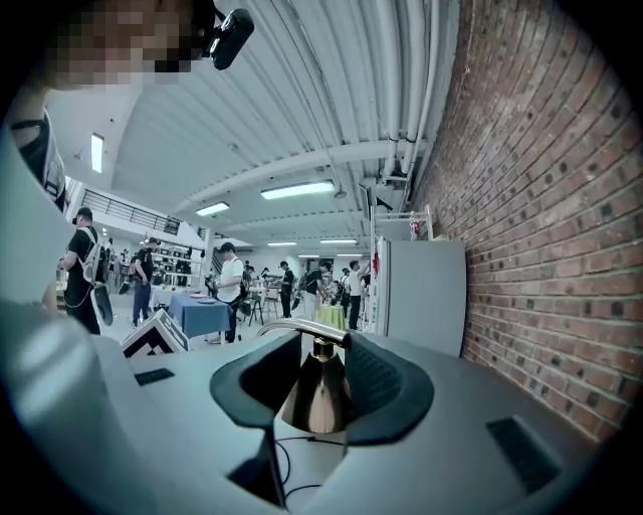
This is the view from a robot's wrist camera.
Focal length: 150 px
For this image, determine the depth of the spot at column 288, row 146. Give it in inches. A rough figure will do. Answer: 70 in
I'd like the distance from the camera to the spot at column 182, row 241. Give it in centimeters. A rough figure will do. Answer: 348 cm
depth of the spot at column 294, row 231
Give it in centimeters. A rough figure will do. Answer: 408 cm
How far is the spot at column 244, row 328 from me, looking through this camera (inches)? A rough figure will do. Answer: 116 in
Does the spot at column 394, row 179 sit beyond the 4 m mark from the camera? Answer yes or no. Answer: no
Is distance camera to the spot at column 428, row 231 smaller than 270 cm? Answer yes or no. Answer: yes
